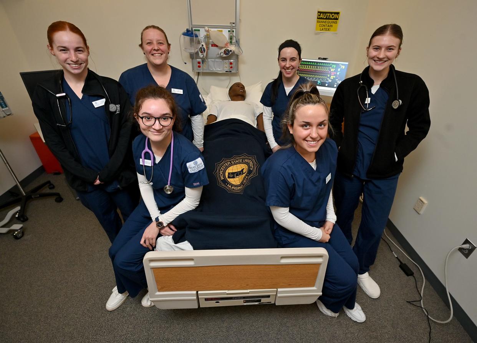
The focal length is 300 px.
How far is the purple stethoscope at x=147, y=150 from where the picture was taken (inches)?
54.0 inches.
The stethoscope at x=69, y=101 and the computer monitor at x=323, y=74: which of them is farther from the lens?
The computer monitor.
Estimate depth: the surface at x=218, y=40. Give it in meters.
2.567 meters.
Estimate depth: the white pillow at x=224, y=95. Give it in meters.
2.800 meters.
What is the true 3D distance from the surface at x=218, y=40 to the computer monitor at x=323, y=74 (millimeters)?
935 millimeters.
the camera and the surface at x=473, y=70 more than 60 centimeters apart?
Yep.
